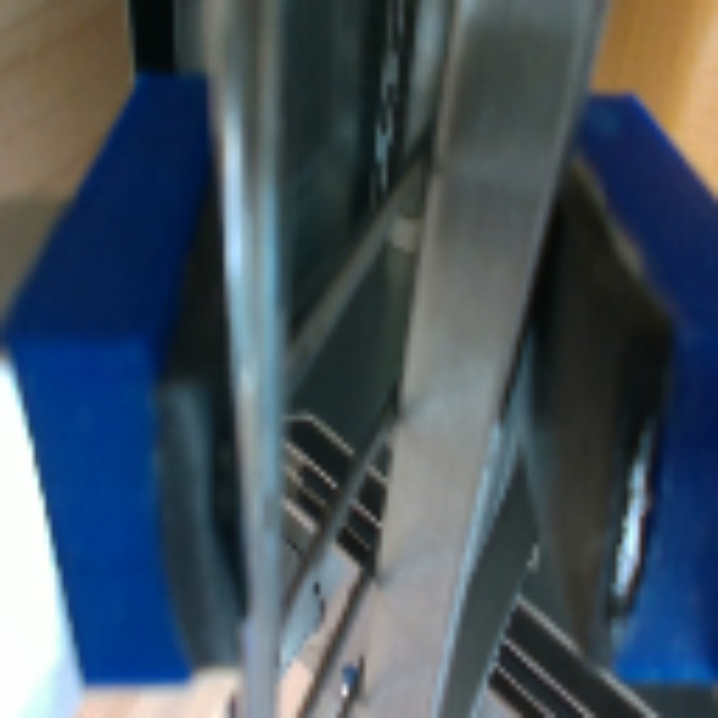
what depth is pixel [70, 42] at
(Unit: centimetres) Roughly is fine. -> 17 centimetres or so.
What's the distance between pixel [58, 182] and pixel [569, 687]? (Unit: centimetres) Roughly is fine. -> About 18 centimetres apart.
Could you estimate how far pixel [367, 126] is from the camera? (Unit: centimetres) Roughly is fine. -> Estimated at 28 centimetres.
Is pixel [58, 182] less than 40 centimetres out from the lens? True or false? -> true
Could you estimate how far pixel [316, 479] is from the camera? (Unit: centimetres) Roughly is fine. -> Roughly 25 centimetres.
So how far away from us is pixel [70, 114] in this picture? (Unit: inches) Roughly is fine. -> Pixel [70, 114] sits about 7 inches away.
